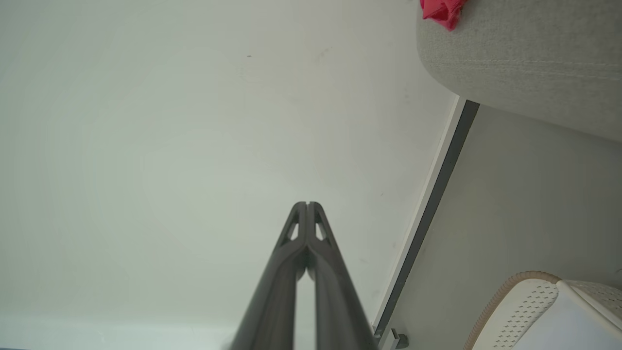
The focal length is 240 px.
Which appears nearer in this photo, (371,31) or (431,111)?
(371,31)

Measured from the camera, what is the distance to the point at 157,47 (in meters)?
0.347

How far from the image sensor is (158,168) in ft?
1.334

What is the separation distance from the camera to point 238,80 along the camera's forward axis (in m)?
0.378

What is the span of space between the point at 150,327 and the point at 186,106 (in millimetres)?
540

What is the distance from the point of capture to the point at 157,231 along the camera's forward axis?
44.5cm

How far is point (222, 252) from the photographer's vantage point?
48.2 cm

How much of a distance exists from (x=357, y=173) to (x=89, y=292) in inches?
25.07

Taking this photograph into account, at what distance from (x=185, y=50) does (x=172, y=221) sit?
300mm

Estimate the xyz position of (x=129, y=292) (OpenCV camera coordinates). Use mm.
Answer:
(-377, 246, 484)

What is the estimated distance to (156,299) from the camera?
500mm

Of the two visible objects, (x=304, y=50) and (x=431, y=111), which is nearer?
(x=304, y=50)

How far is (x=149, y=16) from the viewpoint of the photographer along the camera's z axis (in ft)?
1.138

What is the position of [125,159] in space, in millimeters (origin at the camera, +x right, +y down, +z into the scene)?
(-311, -27, 393)

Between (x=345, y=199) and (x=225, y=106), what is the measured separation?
0.292 meters

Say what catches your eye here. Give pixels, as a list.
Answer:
- seat (525, 53)
- clothing (440, 9)

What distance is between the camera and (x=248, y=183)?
439 mm
